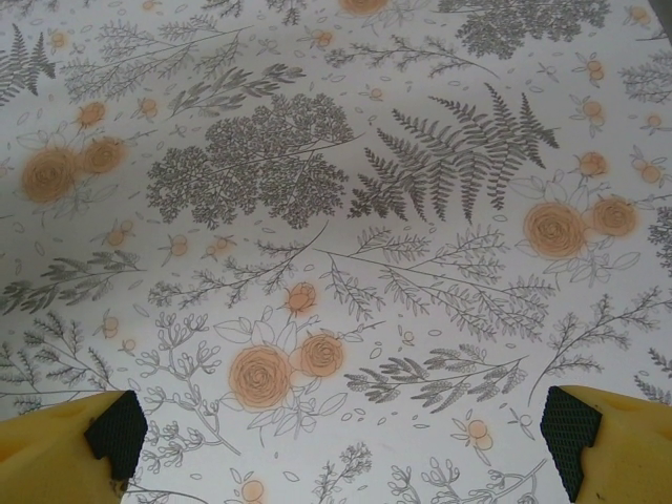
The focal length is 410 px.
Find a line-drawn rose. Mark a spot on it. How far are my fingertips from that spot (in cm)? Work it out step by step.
Where the fingertips would meet: at (344, 407), depth ~ 9.3 cm
Line-drawn rose: at (259, 372), depth ~ 26.0 cm
Forward = object depth - fingertip depth = 26.0 - 9.3 = 16.7 cm
Right of the fingertips ~ -5.1 cm
Down from the fingertips ~ 4.1 cm
Total distance = sqrt(forward**2 + right**2 + down**2) = sqrt(16.7**2 + (-5.1)**2 + 4.1**2) = 17.9 cm
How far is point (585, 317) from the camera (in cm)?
25.9
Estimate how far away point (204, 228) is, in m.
0.287
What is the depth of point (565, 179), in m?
0.283
